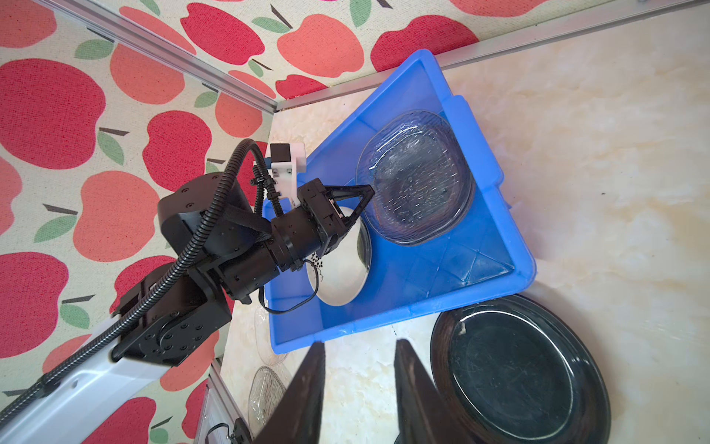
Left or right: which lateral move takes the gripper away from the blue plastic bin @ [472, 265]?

left

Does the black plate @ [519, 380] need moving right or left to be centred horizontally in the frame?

left

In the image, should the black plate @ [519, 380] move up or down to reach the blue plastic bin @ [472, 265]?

up

